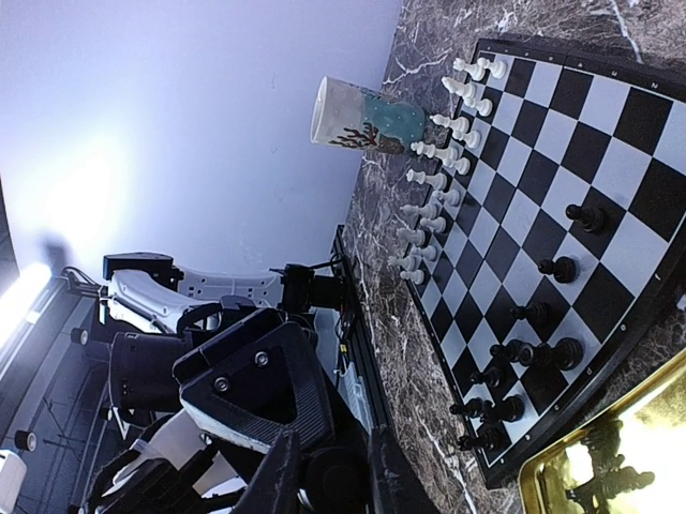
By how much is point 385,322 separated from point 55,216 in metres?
0.86

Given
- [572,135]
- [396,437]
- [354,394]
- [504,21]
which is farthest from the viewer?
[354,394]

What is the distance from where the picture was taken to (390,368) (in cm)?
46.1

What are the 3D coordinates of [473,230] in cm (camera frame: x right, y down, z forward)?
(11.8, -2.3, 29.4)

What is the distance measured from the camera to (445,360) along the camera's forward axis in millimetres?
310

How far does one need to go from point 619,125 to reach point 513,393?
17.9 cm

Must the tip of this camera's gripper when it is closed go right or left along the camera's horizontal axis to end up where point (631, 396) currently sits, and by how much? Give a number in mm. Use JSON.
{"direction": "right", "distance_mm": 149}

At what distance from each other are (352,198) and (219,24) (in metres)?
0.47

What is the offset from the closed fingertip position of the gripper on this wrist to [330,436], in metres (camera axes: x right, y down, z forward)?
(-0.001, 0.005, 0.015)

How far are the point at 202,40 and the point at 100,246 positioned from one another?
1.883ft

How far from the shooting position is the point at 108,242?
824 mm

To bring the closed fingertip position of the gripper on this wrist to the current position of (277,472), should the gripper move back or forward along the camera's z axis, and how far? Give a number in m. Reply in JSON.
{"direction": "back", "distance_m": 0.024}

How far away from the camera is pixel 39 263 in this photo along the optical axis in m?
0.82

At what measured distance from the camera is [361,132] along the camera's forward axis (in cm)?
44.1

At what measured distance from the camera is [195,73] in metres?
0.65

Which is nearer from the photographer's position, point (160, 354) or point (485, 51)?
point (160, 354)

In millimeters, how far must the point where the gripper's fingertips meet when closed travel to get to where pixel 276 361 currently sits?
73

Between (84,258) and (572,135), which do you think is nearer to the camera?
(572,135)

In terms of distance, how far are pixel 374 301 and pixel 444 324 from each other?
24.3 cm

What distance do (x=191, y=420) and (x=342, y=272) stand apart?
0.59m

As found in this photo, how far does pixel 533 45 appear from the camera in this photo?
0.725ft

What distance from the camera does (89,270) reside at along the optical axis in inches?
33.90

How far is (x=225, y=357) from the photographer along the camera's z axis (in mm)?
170

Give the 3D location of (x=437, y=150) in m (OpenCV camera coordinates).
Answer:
(0.100, -0.103, 0.332)

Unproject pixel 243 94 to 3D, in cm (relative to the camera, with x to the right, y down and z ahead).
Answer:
(-18.5, -33.7, 69.3)

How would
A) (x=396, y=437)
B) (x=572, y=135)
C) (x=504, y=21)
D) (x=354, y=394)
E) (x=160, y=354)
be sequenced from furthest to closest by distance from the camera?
(x=354, y=394)
(x=396, y=437)
(x=504, y=21)
(x=160, y=354)
(x=572, y=135)

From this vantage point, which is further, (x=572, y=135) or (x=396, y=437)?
(x=396, y=437)
